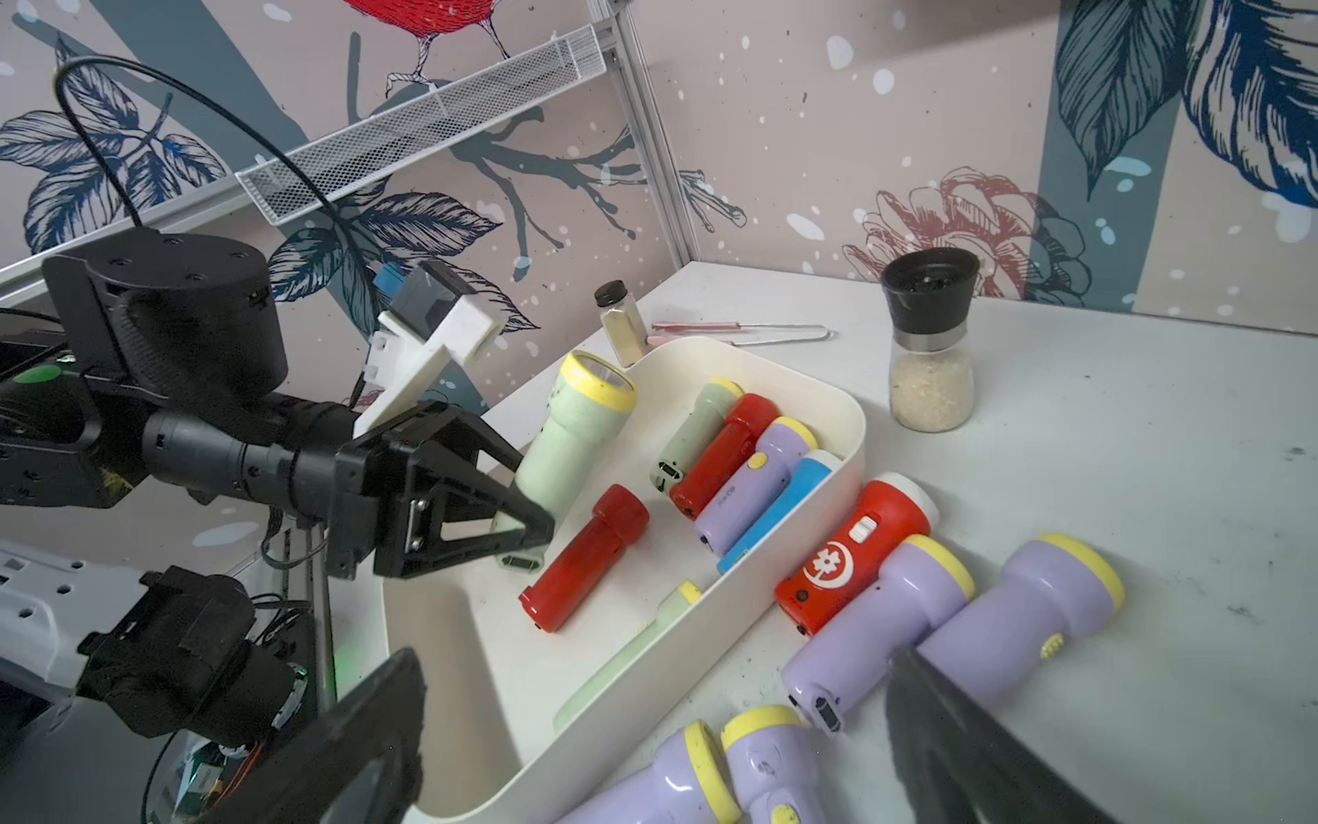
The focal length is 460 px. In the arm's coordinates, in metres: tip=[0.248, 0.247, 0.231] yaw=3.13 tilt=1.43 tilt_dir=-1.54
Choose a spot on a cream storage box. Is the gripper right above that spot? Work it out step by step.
Cream storage box: pixel (607, 708)
Where the gripper would land: below the picture
Offset right in the picture ≈ -0.083 m
Offset up in the picture ≈ 0.073 m
Picture right, in the arm's axes = (cos(yaw), sin(yaw)) = (cos(3.13), sin(3.13)) = (-1.000, 0.012)
Picture up, in the arm's axes = (-sin(yaw), cos(yaw)) = (-0.012, -1.000)
Move = offset right * picture right + offset up * picture up = -0.083 * (-1.000, 0.012) + 0.073 * (-0.012, -1.000) = (0.082, -0.074) m
Goal = tip + move = (0.248, 0.247) + (0.082, -0.074) = (0.330, 0.173) m
Distance to move = sqrt(0.082^2 + (-0.074)^2) = 0.110 m
Lined up (within 0.02 m)? 0.110 >= 0.02, so no
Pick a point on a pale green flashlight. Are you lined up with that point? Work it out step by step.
Pale green flashlight: pixel (573, 428)
Where the gripper would land: below the picture
Offset right in the picture ≈ -0.059 m
Offset up in the picture ≈ 0.146 m
Picture right, in the arm's axes = (cos(yaw), sin(yaw)) = (cos(3.13), sin(3.13)) = (-1.000, 0.012)
Picture up, in the arm's axes = (-sin(yaw), cos(yaw)) = (-0.012, -1.000)
Move = offset right * picture right + offset up * picture up = -0.059 * (-1.000, 0.012) + 0.146 * (-0.012, -1.000) = (0.057, -0.147) m
Goal = tip + move = (0.248, 0.247) + (0.057, -0.147) = (0.305, 0.100) m
Distance to move = sqrt(0.057^2 + (-0.147)^2) = 0.158 m
Lined up (within 0.02 m)? 0.158 >= 0.02, so no
